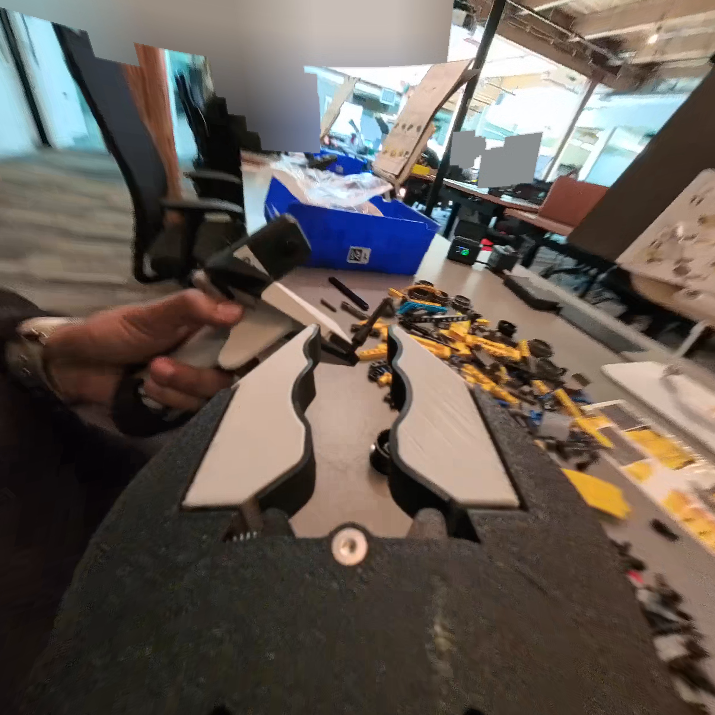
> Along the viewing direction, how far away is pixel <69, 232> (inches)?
80.7 inches
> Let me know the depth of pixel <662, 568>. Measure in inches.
8.5 inches
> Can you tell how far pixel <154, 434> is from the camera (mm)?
208 millimeters
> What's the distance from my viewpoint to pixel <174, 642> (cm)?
4.2 centimeters
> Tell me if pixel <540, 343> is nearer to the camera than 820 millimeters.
Yes
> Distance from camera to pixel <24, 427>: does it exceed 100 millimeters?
Yes
